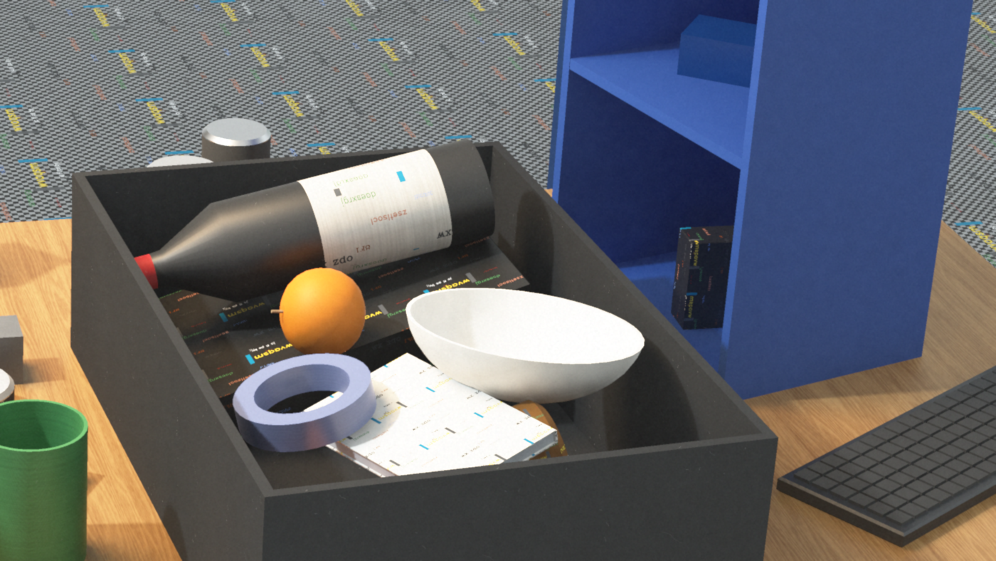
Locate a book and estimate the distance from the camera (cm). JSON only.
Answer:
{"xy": [437, 425], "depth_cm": 222.4}

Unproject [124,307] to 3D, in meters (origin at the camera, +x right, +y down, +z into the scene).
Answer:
(-0.308, 0.023, 2.387)

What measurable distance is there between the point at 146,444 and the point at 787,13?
0.65 m

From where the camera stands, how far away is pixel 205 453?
85.60 inches

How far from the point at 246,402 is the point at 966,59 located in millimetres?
4275

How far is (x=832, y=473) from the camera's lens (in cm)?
244.8

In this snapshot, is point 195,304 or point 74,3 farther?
point 74,3

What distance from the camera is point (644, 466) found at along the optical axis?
2.13m

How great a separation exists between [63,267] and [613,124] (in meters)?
0.54

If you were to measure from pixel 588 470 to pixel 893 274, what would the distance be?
2.043ft

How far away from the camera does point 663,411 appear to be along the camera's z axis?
2344 mm

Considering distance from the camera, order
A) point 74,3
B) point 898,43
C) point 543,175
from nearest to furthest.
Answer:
point 898,43
point 543,175
point 74,3

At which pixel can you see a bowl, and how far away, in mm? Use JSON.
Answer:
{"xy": [523, 337], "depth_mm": 2388}

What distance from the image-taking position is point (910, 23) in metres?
2.53

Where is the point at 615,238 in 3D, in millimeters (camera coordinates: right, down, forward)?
(115, -41, 2819)

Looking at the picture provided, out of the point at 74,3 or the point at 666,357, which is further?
the point at 74,3

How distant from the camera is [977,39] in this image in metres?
6.42

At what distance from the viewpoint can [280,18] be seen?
622.6 cm

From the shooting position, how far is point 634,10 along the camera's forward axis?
2.72 metres
